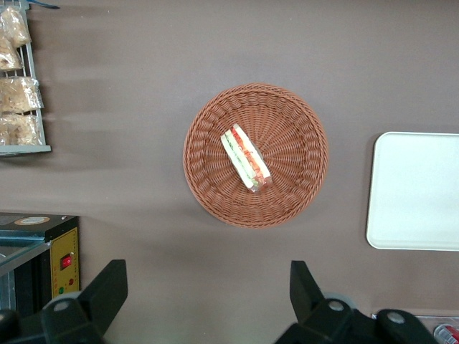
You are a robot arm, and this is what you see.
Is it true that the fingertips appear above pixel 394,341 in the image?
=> Yes.
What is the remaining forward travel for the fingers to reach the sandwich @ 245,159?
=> Roughly 0.367 metres ahead of the tips.
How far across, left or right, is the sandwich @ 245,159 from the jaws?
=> About 0.041 metres right, I think.
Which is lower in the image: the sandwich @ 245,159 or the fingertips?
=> The fingertips are lower in the image.
